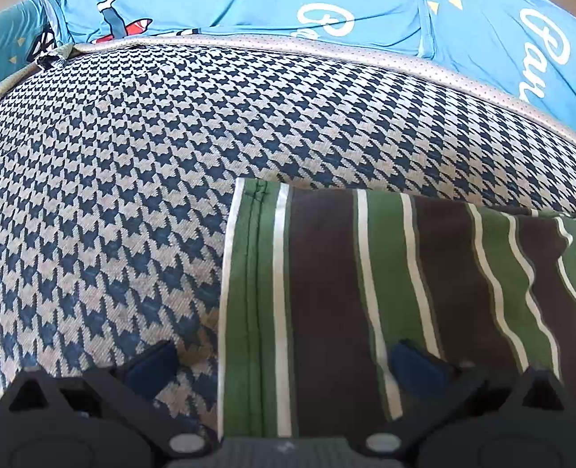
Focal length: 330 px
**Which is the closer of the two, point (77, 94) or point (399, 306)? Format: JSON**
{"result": "point (399, 306)"}

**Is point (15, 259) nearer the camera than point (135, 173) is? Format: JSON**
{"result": true}

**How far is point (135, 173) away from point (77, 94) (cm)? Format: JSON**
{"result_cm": 23.0}

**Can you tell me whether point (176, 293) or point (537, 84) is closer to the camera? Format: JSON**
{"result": "point (176, 293)"}

